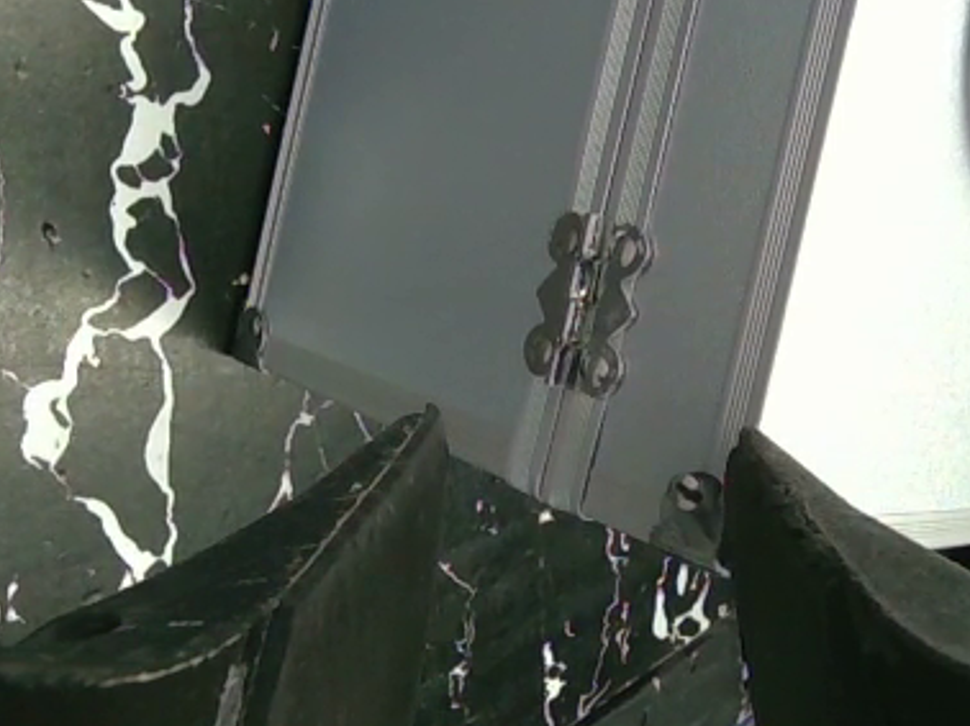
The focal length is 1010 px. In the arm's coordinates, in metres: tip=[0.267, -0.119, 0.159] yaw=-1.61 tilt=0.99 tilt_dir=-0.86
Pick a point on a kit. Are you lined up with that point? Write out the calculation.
Kit: pixel (486, 75)
Going straight down, the gripper lands at: (565, 437)
Gap right in the picture ≈ 0.020 m, after correcting for the viewing angle (in raw pixels, the point is left of the landing spot)
Gap up in the picture ≈ 0.052 m
Picture right, in the arm's axes = (cos(yaw), sin(yaw)) = (cos(-1.61), sin(-1.61)) = (-0.039, -0.999)
Picture up, in the arm's axes = (-sin(yaw), cos(yaw)) = (0.999, -0.039)
Move = gap right * picture right + gap up * picture up = 0.020 * (-0.039, -0.999) + 0.052 * (0.999, -0.039) = (0.051, -0.022) m
New position = tip + move = (0.267, -0.119) + (0.051, -0.022) = (0.318, -0.141) m
Distance to move = sqrt(0.051^2 + (-0.022)^2) = 0.056 m
Lined up (within 0.02 m)? 0.056 >= 0.02, so no
